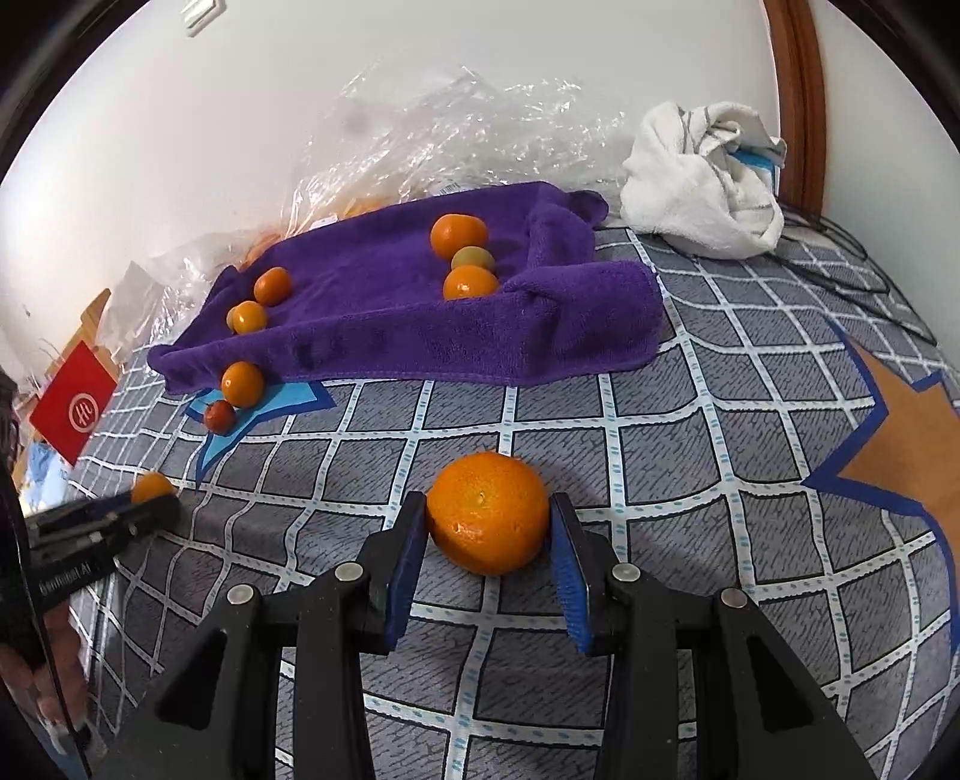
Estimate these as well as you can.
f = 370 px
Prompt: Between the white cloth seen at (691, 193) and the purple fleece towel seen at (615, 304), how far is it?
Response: 130 millimeters.

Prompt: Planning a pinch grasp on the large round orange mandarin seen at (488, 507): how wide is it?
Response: 36 millimeters.

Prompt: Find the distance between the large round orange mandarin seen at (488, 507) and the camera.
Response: 102 millimeters.

